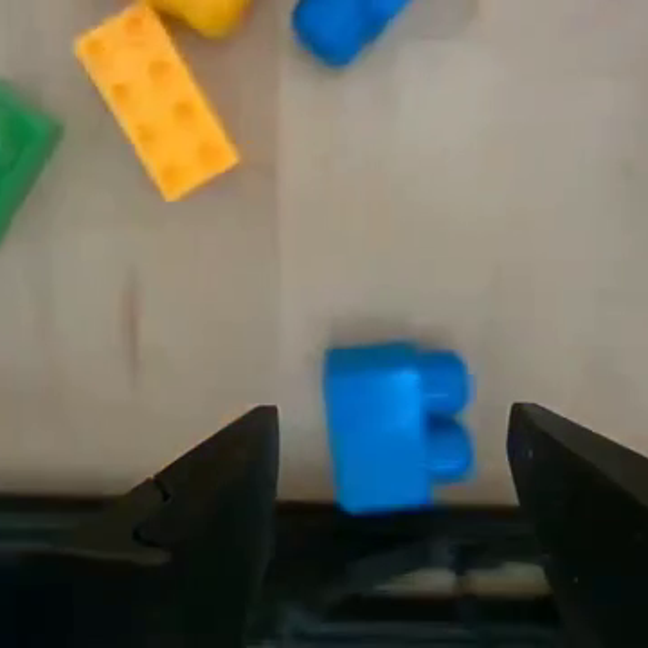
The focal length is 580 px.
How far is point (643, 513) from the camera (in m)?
0.066
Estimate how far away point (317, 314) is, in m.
0.246
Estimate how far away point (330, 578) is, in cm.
23.8
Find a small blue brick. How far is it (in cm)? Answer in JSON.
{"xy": [391, 429], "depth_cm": 22.5}
